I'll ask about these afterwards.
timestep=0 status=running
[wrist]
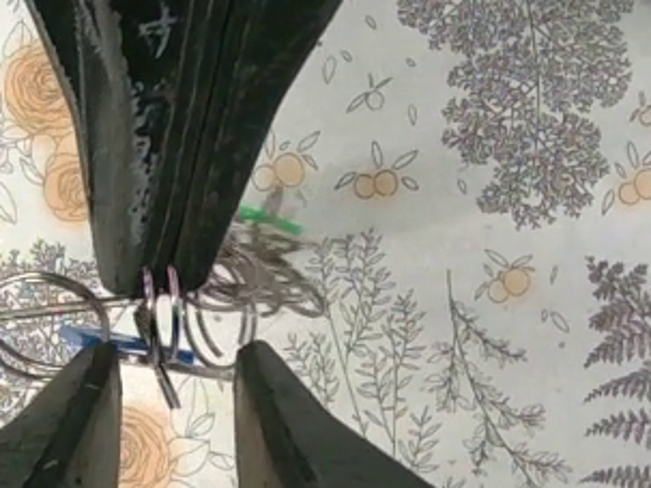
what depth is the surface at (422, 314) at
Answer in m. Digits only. 0.362
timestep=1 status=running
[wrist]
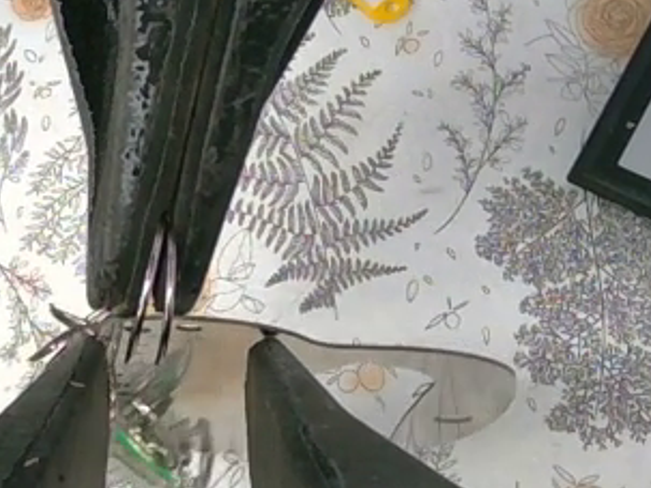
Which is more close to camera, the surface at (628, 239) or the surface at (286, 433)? surface at (286, 433)
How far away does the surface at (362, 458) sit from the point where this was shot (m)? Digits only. 0.096
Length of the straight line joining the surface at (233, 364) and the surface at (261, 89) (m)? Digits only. 0.287
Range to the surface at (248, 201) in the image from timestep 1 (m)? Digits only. 0.429
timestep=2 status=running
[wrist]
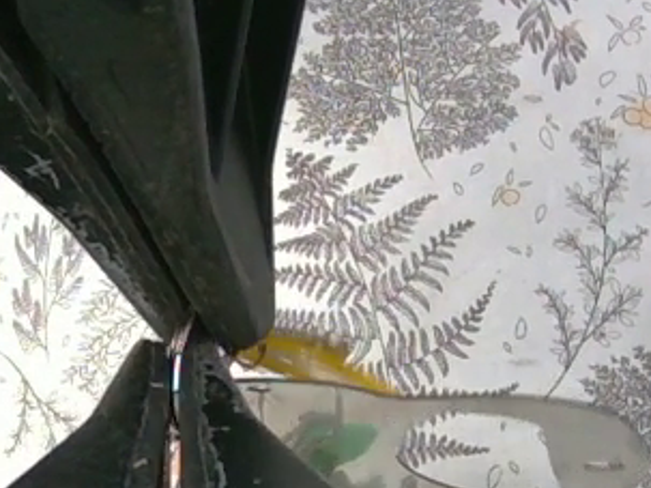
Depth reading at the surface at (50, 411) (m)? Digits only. 0.390
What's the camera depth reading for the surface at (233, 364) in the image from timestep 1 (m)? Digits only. 0.404
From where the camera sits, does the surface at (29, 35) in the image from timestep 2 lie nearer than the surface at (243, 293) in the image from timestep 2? yes
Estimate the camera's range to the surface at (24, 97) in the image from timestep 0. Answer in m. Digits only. 0.352
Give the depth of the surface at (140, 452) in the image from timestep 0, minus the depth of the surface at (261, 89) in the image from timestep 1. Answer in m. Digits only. 0.227
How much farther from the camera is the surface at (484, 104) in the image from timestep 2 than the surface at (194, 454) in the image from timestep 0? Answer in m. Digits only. 0.071
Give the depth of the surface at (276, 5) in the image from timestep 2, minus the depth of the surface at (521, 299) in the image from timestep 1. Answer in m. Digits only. -0.263
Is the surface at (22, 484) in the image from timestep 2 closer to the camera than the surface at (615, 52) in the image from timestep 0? yes
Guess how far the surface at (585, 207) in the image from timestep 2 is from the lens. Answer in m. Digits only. 0.400
